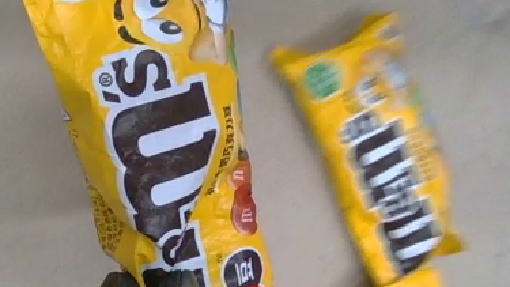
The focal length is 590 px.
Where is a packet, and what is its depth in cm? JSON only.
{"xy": [355, 90], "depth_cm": 24.9}
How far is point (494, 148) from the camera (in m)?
0.315
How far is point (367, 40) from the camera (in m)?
0.255
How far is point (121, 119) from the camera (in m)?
0.128
